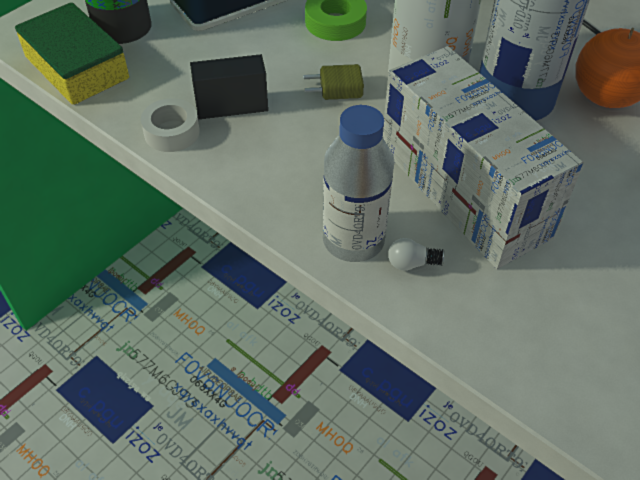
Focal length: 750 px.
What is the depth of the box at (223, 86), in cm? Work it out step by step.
Physical span: about 6.5 cm
Edge pixels: (194, 90), (266, 82)
Span in pixels = sqrt((266 - 194)^2 + (90 - 82)^2) = 72 px
Depth = focal length * physical span / span in pixels = 750 * 6.5 / 72 = 67.7 cm
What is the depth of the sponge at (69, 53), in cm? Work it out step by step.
Physical span: about 6.9 cm
Edge pixels: (46, 77), (97, 26)
Span in pixels = sqrt((97 - 46)^2 + (77 - 26)^2) = 72 px
Depth = focal length * physical span / span in pixels = 750 * 6.9 / 72 = 71.9 cm
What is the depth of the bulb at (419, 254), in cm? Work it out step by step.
Physical span: about 4.2 cm
Edge pixels: (388, 254), (443, 254)
Span in pixels = 443 - 388 = 55 px
Depth = focal length * physical span / span in pixels = 750 * 4.2 / 55 = 57.3 cm
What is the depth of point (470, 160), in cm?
55.7
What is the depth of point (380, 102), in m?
0.711
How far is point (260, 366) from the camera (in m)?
1.533
